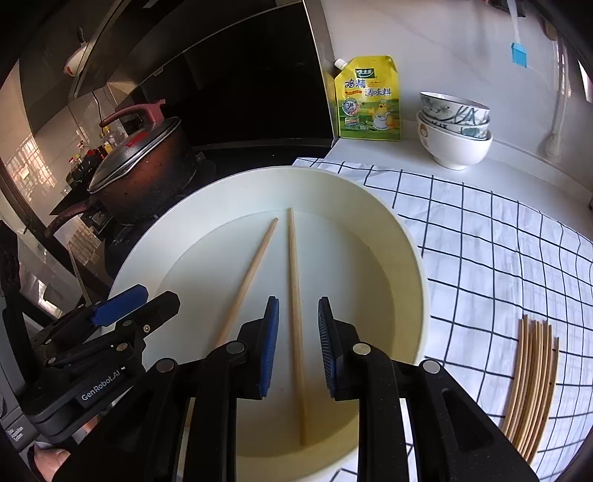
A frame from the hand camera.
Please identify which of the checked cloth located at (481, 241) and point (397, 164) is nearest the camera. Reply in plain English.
Between the checked cloth located at (481, 241) and point (397, 164), the one closer to the camera is the checked cloth located at (481, 241).
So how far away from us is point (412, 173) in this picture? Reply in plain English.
Along the camera's viewing axis, point (412, 173) is 282 millimetres out.
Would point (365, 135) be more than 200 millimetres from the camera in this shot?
yes
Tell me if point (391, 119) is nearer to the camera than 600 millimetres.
yes
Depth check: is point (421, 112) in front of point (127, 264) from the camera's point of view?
no
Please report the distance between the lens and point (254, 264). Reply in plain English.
Seen from the camera, point (254, 264) lies at a depth of 232 millimetres.
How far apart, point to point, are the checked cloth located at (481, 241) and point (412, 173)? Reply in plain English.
As the crow flies, the checked cloth located at (481, 241) to point (412, 173) is 137 millimetres.
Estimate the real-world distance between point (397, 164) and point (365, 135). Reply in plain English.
As the crow flies, point (397, 164) to point (365, 135) is 110 millimetres.
